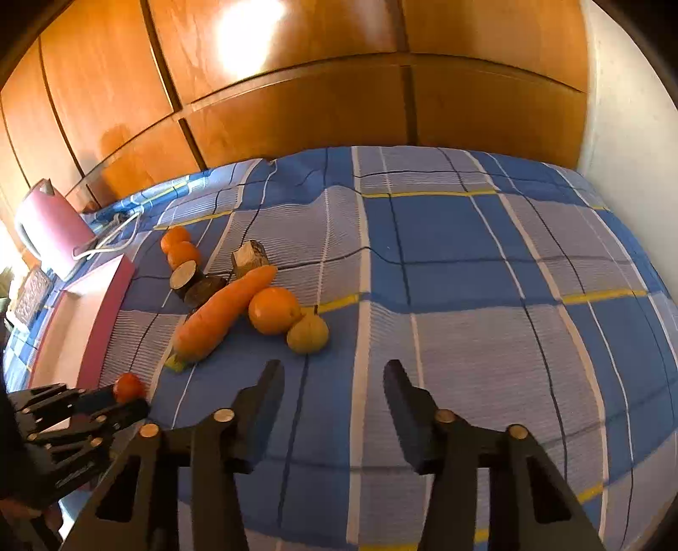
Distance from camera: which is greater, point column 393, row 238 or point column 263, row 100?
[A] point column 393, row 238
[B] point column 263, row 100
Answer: [B]
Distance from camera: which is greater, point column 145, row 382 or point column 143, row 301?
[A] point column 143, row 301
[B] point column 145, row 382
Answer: [A]
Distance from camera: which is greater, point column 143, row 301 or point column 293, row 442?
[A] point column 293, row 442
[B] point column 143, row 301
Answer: [B]
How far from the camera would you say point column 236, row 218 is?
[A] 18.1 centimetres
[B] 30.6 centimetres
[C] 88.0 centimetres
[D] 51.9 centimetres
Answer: [B]
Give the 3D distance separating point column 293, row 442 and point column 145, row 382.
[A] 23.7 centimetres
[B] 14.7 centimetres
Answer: [B]
